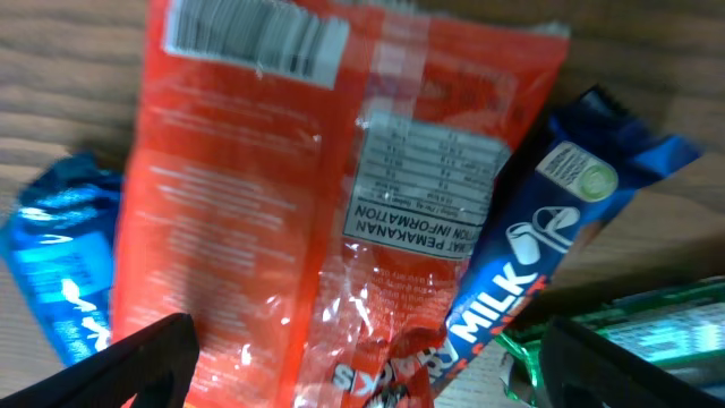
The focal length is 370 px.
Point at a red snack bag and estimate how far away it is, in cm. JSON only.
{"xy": [295, 204], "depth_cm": 8.9}
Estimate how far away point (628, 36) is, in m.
0.099
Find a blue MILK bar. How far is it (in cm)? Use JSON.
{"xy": [544, 244], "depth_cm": 10.5}
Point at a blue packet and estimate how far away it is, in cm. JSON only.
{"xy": [57, 266], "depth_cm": 10.4}
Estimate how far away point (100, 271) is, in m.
0.106
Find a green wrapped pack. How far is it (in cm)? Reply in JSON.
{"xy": [646, 329], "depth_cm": 11.1}
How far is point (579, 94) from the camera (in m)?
0.106
